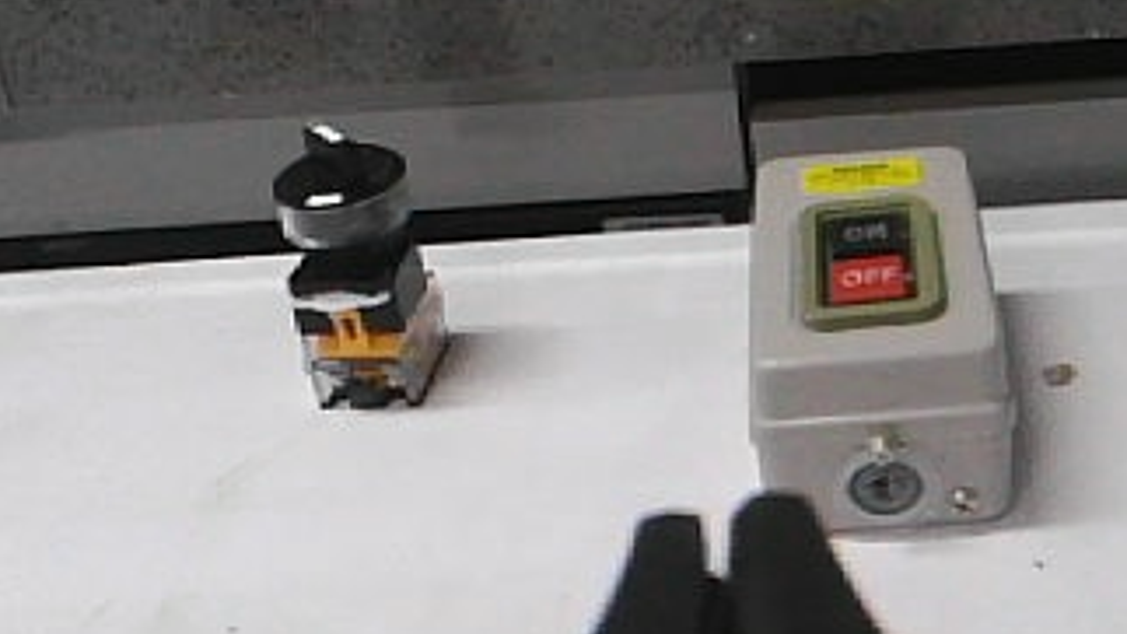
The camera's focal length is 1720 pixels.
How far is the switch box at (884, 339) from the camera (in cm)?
37.8
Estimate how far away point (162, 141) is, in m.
0.541
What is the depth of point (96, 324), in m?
0.522
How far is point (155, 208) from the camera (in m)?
0.555
